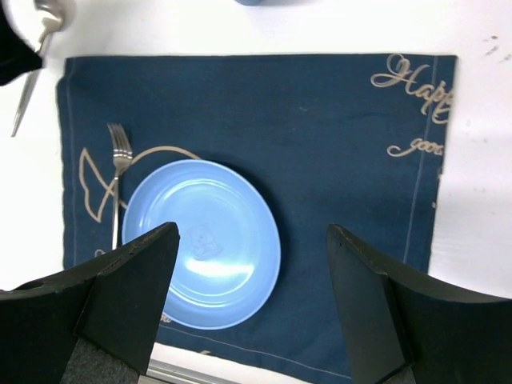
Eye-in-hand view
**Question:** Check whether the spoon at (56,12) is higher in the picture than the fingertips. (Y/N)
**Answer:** Y

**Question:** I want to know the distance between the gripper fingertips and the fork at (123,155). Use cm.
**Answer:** 31.0

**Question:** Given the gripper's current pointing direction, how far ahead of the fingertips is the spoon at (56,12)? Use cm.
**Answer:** 35.8

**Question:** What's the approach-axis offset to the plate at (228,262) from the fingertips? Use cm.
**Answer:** 9.3

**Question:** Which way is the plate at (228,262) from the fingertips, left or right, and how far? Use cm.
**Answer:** left 3.6

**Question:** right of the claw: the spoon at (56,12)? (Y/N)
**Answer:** N

